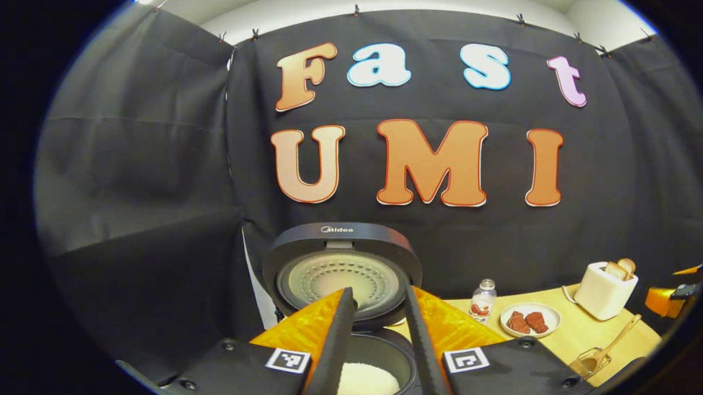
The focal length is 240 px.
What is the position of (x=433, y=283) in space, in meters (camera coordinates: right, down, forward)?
(0.293, 0.361, 0.757)

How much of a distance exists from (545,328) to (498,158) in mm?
629

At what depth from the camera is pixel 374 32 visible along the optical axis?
68.7 cm

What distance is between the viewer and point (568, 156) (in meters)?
0.510

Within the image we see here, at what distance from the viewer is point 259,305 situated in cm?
106.6

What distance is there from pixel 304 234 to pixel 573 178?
2.805 feet

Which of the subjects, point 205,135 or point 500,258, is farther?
point 205,135

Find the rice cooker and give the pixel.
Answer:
(374,393)

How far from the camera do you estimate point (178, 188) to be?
694mm

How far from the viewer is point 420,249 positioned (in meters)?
0.756

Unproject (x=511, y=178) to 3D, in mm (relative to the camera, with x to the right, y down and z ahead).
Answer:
(509, -71, 607)

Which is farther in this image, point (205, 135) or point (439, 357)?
point (205, 135)

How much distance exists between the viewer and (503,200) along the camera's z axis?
628 millimetres

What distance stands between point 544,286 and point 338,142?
1023 mm

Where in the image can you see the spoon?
[612,346]

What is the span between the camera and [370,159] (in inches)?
30.37

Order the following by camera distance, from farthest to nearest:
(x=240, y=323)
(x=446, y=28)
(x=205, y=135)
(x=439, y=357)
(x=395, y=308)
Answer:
(x=240, y=323) > (x=205, y=135) > (x=446, y=28) > (x=395, y=308) > (x=439, y=357)

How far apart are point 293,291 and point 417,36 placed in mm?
972

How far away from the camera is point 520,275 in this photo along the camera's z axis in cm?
63.0
